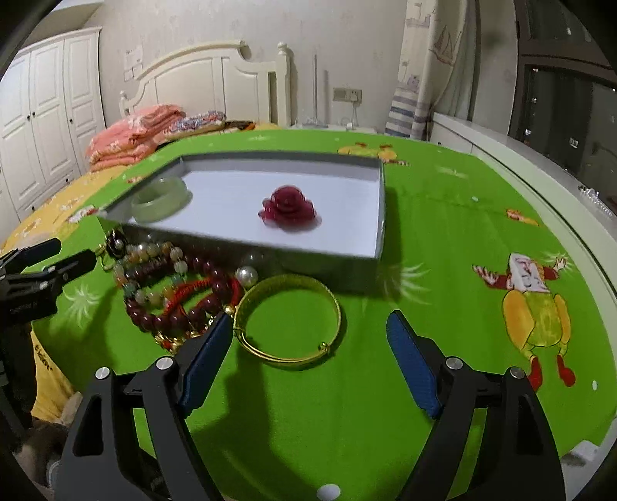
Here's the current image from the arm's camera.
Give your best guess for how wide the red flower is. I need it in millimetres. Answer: 43
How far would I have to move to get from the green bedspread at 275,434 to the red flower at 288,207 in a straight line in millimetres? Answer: 160
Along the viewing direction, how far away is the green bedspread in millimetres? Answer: 86
